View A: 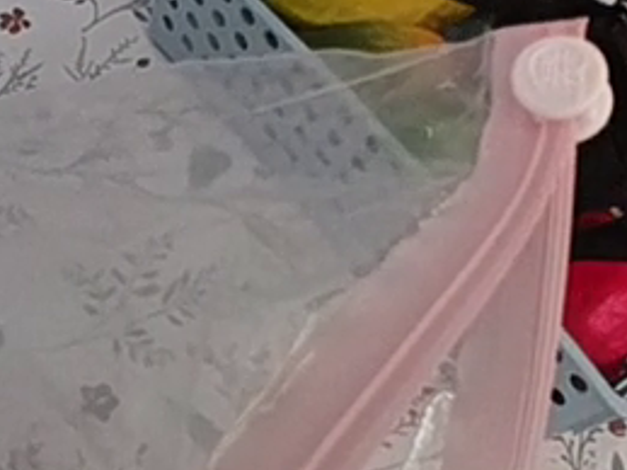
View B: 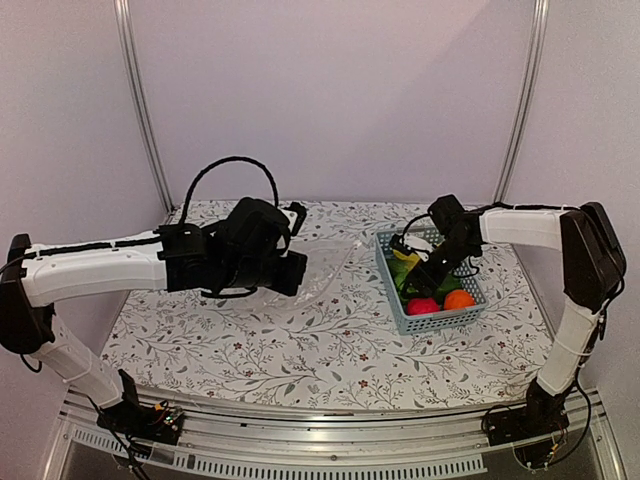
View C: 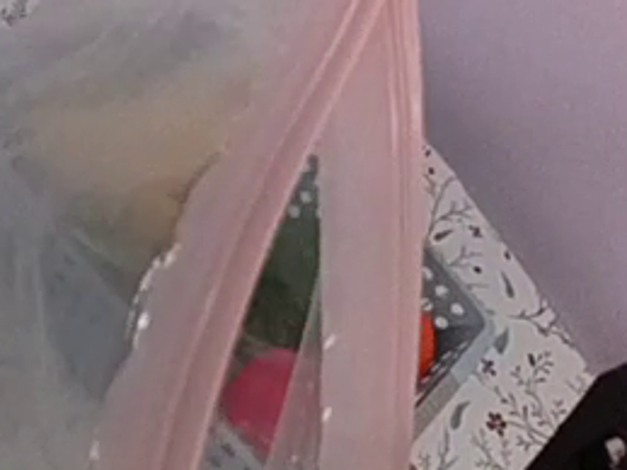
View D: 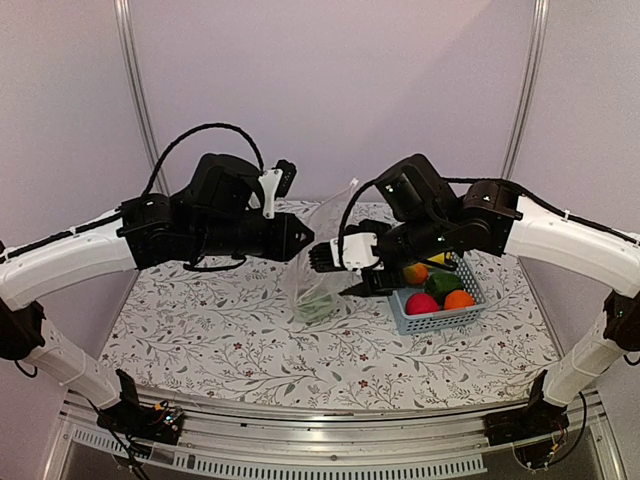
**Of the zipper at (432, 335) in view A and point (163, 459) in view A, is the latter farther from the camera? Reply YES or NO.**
YES

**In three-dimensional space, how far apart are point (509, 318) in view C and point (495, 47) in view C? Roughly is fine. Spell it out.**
two hundred forty-six millimetres

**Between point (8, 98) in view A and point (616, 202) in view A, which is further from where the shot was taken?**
point (8, 98) in view A

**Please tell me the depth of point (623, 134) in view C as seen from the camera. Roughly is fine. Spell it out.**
six hundred eighty millimetres

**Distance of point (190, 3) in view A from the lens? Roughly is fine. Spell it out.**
three hundred fifty-seven millimetres

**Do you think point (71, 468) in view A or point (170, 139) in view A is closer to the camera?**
point (71, 468) in view A

